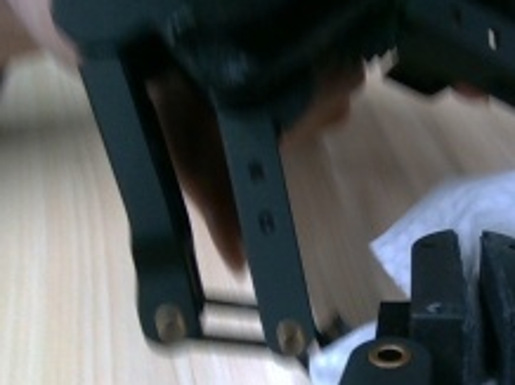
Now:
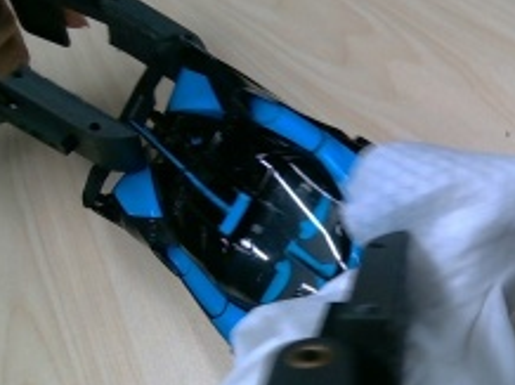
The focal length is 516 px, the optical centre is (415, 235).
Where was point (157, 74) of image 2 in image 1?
moved
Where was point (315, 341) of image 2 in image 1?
on the gripper
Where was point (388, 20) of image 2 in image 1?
out of view
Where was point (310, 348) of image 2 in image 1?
on the gripper
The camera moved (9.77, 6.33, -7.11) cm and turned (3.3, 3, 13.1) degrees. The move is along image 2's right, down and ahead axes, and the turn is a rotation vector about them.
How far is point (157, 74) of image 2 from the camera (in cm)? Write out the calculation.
Same point in image 1: it moved, so can't triangulate
Depth ≈ 18.1 cm
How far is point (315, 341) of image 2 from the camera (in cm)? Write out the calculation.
Same point in image 1: it moves with the camera, so can't triangulate
Depth ≈ 6.9 cm
